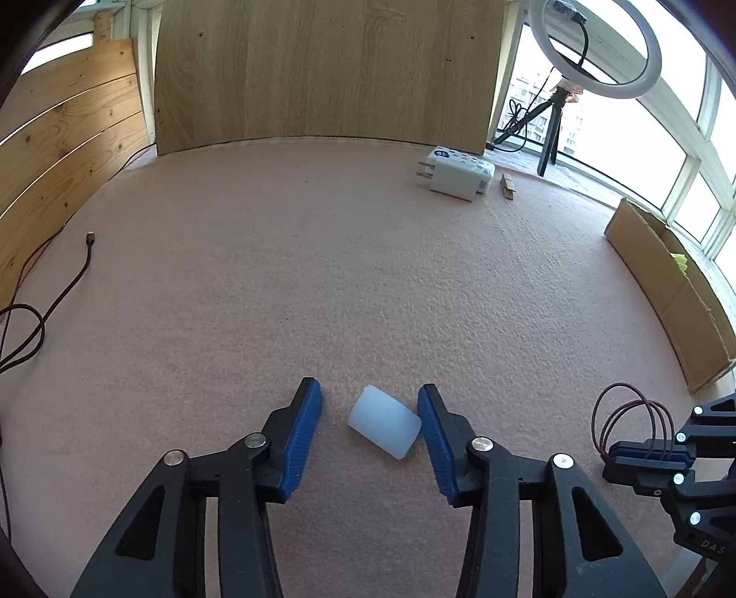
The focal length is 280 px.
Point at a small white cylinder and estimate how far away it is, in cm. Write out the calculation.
Pixel: (383, 428)
Endpoints: (371, 442), (399, 401)
Span in the image = sqrt((399 - 371)^2 + (442 - 401)^2) = 50 px
True span ≈ 2.1 cm
Depth = focal length * true span / span in the image = 280 * 2.1 / 50 = 11.8 cm
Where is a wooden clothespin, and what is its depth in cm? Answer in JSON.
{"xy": [507, 186], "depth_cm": 28.4}
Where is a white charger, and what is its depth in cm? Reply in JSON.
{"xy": [453, 177], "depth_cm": 24.4}
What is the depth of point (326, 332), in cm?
14.6
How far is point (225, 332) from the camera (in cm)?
13.9
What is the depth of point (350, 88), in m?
0.311
